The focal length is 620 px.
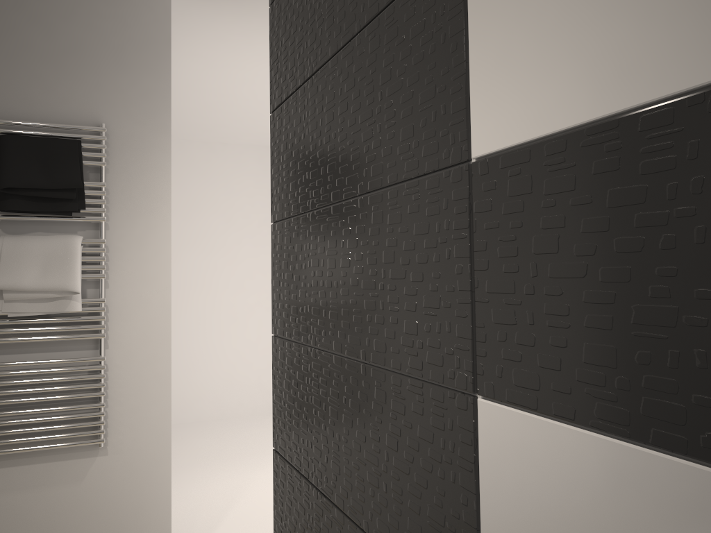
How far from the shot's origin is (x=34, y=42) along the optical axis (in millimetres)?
2424

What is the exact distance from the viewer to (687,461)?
18.5 inches

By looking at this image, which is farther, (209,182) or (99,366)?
(209,182)

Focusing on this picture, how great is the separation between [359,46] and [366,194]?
256 mm

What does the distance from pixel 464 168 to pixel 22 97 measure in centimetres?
223

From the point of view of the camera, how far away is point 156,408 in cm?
253

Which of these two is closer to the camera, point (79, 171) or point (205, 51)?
point (79, 171)

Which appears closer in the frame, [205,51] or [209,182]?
[205,51]

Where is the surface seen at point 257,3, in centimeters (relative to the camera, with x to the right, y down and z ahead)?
(-45, -112, 282)

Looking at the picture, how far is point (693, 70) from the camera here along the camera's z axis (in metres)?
0.47

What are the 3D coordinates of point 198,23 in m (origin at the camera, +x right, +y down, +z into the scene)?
(-0.77, -1.10, 3.04)

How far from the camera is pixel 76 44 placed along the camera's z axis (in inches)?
97.8

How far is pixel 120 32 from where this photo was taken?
255cm

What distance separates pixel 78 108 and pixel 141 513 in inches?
65.2

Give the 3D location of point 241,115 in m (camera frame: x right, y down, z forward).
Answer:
(-0.88, -1.01, 4.77)

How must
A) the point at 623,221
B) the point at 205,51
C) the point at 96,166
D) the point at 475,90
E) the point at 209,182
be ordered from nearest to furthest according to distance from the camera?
the point at 623,221
the point at 475,90
the point at 96,166
the point at 205,51
the point at 209,182

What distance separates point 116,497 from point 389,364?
200cm

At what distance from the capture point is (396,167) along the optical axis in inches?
36.1

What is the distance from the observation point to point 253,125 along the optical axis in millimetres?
5081

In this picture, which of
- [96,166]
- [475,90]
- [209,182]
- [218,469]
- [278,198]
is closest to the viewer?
[475,90]

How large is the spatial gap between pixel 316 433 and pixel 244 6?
2244 mm

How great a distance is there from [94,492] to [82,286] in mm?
811

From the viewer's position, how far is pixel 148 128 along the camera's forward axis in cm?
258
